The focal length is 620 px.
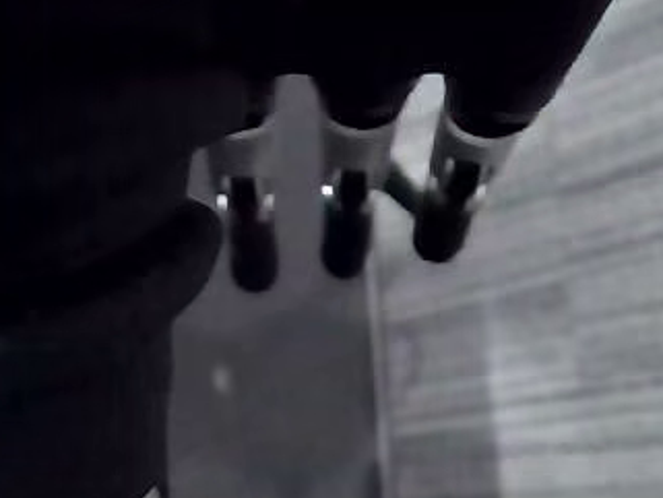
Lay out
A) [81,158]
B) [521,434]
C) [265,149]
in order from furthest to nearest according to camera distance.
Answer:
[521,434] → [265,149] → [81,158]

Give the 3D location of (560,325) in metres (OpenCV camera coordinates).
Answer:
(0.227, 0.074, 0.603)

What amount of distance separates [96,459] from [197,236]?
0.080 ft

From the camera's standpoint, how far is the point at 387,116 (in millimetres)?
109

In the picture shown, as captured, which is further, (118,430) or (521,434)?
(521,434)

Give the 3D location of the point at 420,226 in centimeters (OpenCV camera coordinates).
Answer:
(2.4, -0.6, 16.6)

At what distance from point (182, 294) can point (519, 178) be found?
25.72 inches

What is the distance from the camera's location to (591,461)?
54.7 cm

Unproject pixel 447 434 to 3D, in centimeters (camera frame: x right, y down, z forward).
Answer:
(12.6, 19.9, 64.6)

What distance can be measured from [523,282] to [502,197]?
9.8cm

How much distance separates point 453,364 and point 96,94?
64.8cm

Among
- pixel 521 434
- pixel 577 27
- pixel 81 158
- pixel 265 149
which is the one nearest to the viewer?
pixel 81 158

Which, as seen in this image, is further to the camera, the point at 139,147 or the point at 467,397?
the point at 467,397

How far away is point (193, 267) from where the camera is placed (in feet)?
0.21

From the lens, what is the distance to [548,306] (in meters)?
0.62

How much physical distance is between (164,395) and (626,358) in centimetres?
57.1

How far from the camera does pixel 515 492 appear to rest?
1.910 ft

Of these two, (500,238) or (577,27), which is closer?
(577,27)

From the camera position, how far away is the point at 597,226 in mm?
608

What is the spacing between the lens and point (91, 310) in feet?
0.18

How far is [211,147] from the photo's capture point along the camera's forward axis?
11.3 centimetres

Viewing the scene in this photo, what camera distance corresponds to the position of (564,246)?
0.62m

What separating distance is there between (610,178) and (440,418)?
0.966ft
